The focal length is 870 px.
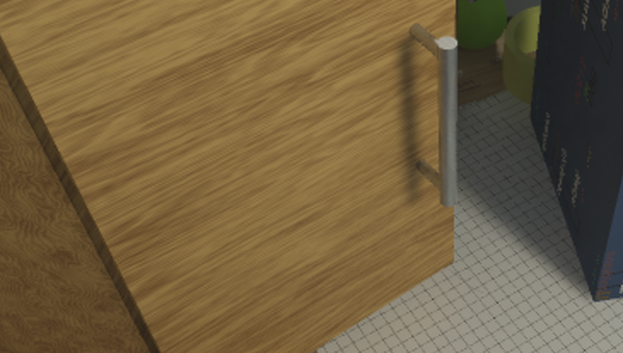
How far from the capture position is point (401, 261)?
0.634 metres

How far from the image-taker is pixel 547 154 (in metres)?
0.727

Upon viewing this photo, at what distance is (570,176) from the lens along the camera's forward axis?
657 mm

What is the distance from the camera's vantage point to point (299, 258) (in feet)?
1.841

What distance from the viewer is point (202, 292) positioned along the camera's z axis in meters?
0.529

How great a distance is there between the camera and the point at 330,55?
1.520 feet

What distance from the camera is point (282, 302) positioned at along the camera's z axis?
1.908 feet

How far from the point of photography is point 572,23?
597 mm

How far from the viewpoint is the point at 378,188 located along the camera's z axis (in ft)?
1.840
